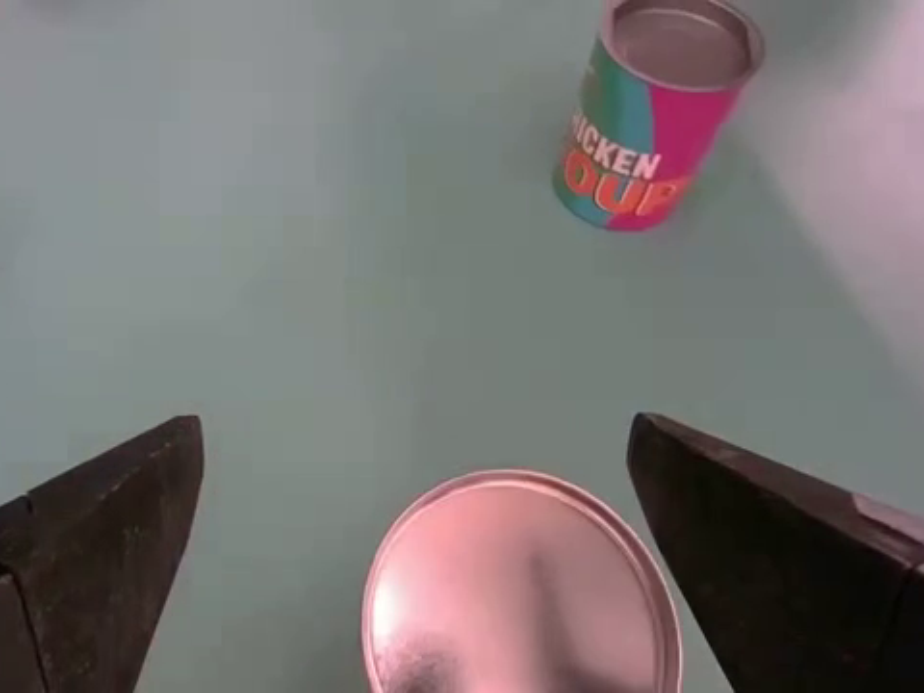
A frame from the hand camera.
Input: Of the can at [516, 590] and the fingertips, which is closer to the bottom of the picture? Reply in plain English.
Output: The can at [516, 590] is nearer the bottom of the picture than the fingertips.
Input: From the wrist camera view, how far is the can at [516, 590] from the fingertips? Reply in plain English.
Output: 0.056 m, roughly.
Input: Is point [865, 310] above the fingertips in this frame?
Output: Yes.
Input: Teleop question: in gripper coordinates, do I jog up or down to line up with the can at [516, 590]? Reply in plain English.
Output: Move down.
